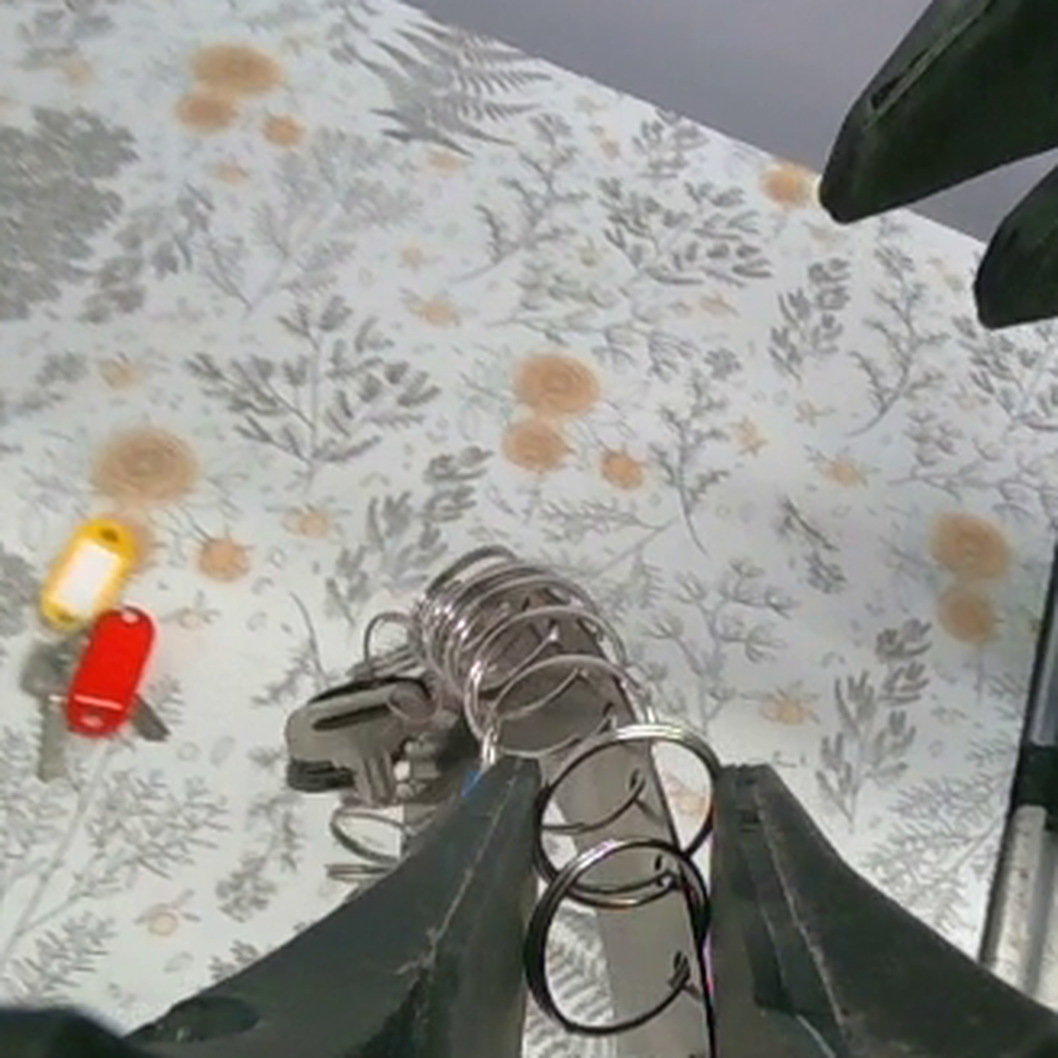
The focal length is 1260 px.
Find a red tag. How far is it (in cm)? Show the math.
Location: (120, 633)
Opposite edges: (88, 733), (130, 608)
Apparent size = sqrt((130 - 88)**2 + (733 - 608)**2) = 132 px
Real size ~ 4.7 cm
Distance = focal length * real size / apparent size = 1260 * 4.7 / 132 = 44.9 cm
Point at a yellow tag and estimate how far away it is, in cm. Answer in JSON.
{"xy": [85, 582], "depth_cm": 45.0}
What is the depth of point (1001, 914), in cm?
46.8
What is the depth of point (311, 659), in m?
0.46
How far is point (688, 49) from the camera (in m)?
0.73
